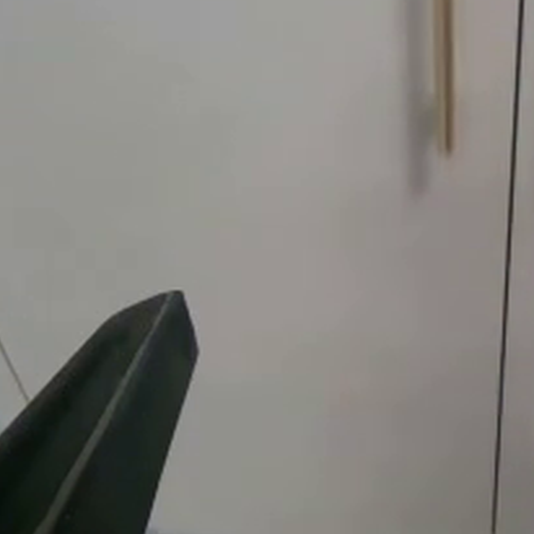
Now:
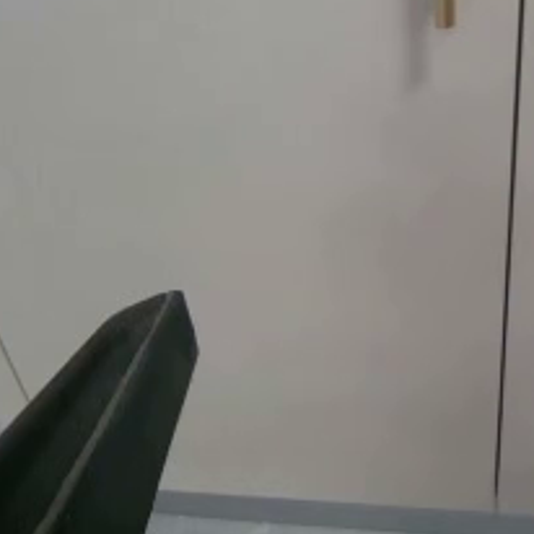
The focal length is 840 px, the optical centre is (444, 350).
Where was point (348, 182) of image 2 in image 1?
[354, 274]
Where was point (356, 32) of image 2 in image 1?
[362, 148]
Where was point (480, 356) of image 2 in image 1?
[477, 423]
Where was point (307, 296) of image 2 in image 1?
[315, 371]
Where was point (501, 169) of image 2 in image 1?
[496, 263]
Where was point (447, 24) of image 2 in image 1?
[446, 146]
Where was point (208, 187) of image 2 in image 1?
[225, 277]
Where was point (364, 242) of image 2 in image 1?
[368, 325]
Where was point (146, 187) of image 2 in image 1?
[167, 277]
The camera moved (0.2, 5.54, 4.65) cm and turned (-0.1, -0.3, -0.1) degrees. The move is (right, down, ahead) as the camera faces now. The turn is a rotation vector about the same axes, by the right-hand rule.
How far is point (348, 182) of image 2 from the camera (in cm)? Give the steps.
In image 1: (354, 274)
Lens distortion: small
With the camera's turn undone = (354, 274) rotated by (0.1, 0.3, 0.1) degrees = (359, 272)
Disparity in y = 272 - 182 = 90 px
Pixels from centre = 272 - 350 = -78 px
Depth = (focal length * move down - pixels from centre * move ahead) / disparity = (840 * 5.54 - (-78) * 4.65) / 90 = (4653.6 - (-362.7)) / 90 = 5016.3 / 90 = 55.7 cm
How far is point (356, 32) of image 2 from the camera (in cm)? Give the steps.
In image 1: (362, 148)
Lens distortion: small
With the camera's turn undone = (362, 148) rotated by (0.1, 0.3, 0.1) degrees = (367, 146)
Disparity in y = 146 - 32 = 114 px
Pixels from centre = 146 - 350 = -204 px
Depth = (focal length * move down - pixels from centre * move ahead) / disparity = (840 * 5.54 - (-204) * 4.65) / 114 = (4653.6 - (-948.6)) / 114 = 5602.2 / 114 = 49.1 cm
